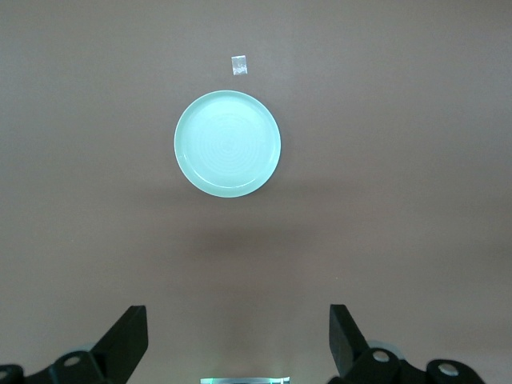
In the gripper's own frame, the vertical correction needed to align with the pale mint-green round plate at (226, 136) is 13.2 centimeters up.
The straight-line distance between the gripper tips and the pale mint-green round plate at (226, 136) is 42.2 centimeters.
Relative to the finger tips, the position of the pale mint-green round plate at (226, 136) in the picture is higher.
